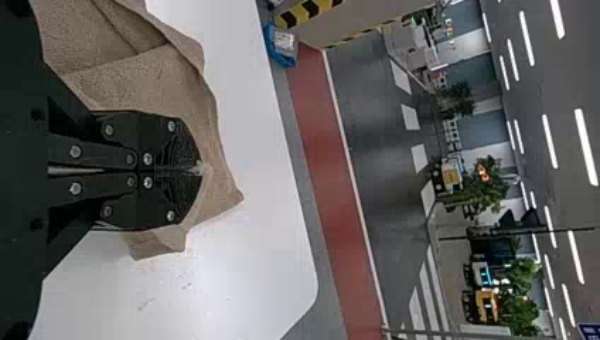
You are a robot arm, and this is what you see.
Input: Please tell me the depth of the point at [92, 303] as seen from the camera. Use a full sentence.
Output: Seen from the camera, the point at [92, 303] lies at a depth of 0.256 m.
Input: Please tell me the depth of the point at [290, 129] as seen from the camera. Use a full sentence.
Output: Seen from the camera, the point at [290, 129] lies at a depth of 2.225 m.
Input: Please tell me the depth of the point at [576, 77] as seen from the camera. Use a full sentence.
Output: Seen from the camera, the point at [576, 77] lies at a depth of 4.681 m.
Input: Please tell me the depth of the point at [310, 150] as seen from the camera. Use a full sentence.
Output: Seen from the camera, the point at [310, 150] lies at a depth of 2.436 m.
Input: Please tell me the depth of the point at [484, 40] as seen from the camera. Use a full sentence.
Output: Seen from the camera, the point at [484, 40] lies at a depth of 12.171 m.
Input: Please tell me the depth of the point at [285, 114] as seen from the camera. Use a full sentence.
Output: Seen from the camera, the point at [285, 114] lies at a depth of 2.200 m.
